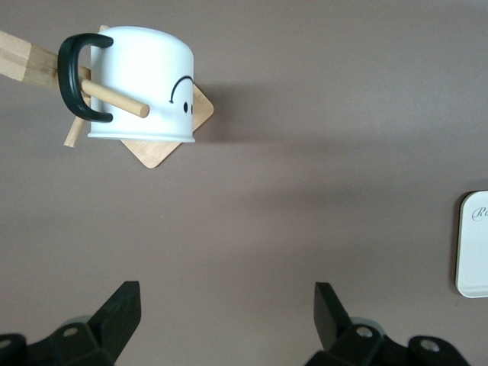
From the jaws, how far left or right is the cup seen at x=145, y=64?
1. right: 6 cm
2. left: 6 cm
2. left: 6 cm
In its own camera frame, must the tool tip rise or drop to point straight at the cup?
1. up
2. down
1. up
How far must you still advance to be level with the cup?
1. 12 cm
2. 7 cm
2. 7 cm
